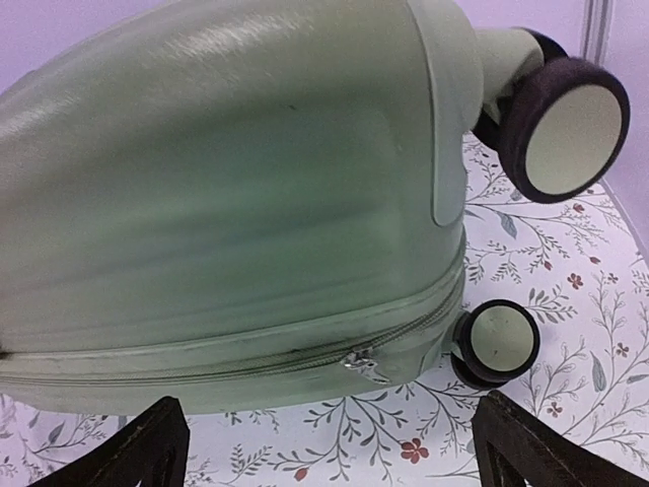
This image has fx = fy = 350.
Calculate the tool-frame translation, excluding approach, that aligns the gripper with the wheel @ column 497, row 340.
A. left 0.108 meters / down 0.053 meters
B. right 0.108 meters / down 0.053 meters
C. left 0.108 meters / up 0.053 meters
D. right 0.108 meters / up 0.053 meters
B

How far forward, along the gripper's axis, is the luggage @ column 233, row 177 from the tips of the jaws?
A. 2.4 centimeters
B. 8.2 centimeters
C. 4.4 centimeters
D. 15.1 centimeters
A

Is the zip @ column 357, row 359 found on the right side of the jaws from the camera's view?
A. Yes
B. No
A

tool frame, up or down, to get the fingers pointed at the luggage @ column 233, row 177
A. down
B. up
B

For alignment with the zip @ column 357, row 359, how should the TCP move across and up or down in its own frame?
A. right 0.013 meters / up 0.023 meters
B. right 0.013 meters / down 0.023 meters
B

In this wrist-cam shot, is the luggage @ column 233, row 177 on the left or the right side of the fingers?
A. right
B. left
B

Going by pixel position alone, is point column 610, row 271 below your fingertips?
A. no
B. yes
A

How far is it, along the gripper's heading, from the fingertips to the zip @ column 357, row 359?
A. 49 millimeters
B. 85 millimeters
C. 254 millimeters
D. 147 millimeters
A

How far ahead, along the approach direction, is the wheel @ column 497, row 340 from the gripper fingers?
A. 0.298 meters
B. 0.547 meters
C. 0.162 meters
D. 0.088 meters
D

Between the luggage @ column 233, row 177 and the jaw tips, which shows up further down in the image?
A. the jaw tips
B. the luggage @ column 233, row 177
A

